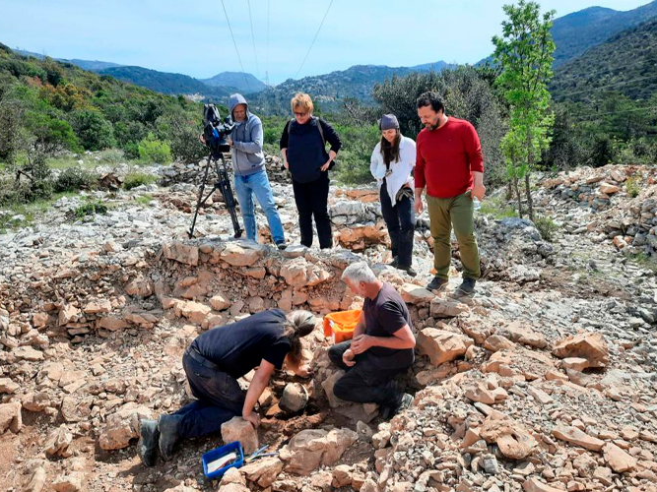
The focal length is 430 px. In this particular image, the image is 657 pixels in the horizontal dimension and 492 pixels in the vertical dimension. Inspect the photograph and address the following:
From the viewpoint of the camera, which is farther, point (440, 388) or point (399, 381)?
point (399, 381)

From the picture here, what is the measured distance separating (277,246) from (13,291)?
8.79 feet

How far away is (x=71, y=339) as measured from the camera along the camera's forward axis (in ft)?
14.1

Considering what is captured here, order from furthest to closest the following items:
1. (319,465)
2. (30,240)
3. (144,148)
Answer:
1. (144,148)
2. (30,240)
3. (319,465)

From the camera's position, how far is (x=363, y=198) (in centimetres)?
864

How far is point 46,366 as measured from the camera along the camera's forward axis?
12.9ft

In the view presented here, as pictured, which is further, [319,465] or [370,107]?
[370,107]

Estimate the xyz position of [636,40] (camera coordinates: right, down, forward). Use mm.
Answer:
(31493, -20983, 43442)

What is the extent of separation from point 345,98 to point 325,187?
1558cm

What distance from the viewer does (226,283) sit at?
15.2 ft

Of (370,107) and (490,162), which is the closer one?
(490,162)

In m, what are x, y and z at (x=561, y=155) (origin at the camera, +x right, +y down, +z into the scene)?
(7.13, -2.76, 13.03)

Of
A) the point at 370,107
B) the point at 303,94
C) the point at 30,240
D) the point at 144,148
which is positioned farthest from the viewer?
the point at 370,107

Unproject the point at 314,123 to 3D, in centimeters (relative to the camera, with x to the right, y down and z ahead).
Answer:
(-14, -121, 423)

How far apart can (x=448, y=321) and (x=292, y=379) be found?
4.65 ft

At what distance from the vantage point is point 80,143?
18.1m

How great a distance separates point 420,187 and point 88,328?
3590mm

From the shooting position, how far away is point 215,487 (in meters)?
2.71

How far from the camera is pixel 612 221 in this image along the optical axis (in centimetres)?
658

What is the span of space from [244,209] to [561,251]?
4358mm

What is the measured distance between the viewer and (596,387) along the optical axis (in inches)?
108

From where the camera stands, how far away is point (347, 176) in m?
11.1

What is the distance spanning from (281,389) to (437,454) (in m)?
1.60
